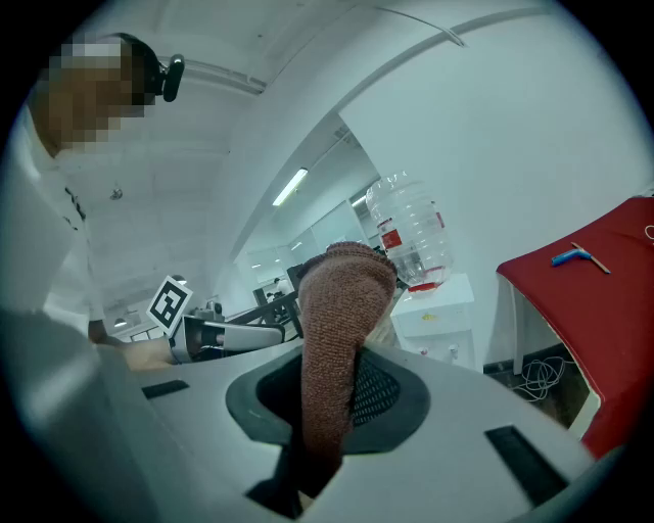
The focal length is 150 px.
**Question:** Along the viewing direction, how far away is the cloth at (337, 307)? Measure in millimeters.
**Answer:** 72 millimeters

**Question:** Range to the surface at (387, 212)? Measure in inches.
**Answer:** 19.4 inches

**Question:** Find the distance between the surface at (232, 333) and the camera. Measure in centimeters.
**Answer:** 15.3 centimeters

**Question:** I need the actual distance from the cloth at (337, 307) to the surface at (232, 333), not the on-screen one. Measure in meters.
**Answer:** 0.156 meters

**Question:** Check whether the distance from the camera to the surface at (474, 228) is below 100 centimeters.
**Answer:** yep

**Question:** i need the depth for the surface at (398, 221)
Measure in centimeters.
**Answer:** 47.7 centimeters

